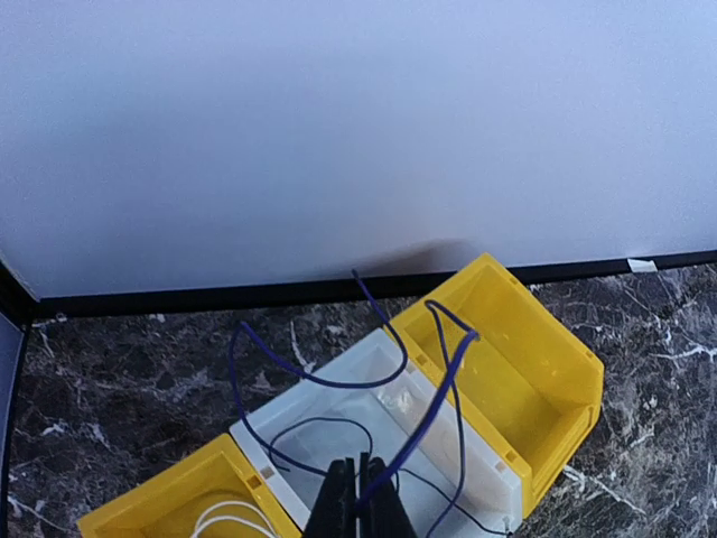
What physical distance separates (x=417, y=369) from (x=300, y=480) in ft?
0.41

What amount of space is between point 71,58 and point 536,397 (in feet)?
1.46

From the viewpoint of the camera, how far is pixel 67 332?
1.005 feet

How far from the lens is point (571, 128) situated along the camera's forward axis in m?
0.27

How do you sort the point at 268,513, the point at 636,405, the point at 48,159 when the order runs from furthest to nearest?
the point at 636,405 > the point at 48,159 > the point at 268,513

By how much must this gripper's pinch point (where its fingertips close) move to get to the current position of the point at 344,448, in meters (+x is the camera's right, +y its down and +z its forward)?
(-0.006, 0.084, 0.185)

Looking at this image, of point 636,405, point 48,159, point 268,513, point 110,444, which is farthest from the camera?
point 636,405

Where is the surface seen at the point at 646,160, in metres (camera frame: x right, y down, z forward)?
(0.312, -0.115, 0.308)

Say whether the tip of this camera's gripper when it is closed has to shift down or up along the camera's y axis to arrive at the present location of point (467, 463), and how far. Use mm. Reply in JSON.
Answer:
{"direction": "down", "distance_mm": 75}

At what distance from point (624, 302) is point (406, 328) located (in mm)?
329

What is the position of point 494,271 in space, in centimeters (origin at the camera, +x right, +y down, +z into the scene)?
(11.9, 0.1, 29.9)

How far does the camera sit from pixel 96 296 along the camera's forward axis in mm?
347

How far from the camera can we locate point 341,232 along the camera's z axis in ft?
1.10

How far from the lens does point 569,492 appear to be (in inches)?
10.35

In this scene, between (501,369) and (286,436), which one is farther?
(501,369)

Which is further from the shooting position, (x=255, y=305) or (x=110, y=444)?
(x=255, y=305)

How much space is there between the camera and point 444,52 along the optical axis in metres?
0.21

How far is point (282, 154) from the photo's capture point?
0.26 metres

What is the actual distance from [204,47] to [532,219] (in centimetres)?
33.0

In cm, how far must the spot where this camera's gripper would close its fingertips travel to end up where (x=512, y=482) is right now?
16.6

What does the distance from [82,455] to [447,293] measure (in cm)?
33.2

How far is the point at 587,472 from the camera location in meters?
0.27

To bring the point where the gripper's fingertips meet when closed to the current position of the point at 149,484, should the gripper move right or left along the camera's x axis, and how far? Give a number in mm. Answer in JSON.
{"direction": "left", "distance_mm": 119}

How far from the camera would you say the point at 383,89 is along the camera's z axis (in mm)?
229

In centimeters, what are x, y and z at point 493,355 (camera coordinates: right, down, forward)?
(13.4, 7.9, 33.6)

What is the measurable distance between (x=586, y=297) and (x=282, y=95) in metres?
0.39
